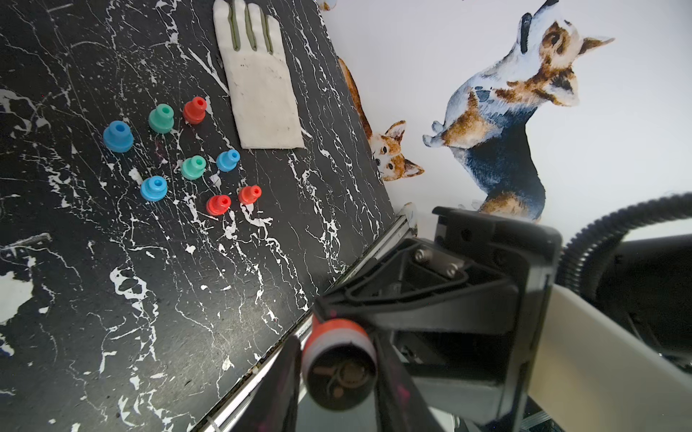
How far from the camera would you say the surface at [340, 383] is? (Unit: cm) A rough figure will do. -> 8 cm
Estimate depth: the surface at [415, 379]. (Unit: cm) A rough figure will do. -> 10 cm
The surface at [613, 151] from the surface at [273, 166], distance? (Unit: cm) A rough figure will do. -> 59 cm
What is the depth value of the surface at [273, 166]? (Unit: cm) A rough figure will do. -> 43 cm
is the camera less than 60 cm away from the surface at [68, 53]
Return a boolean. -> True
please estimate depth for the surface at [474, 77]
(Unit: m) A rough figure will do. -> 0.50 m
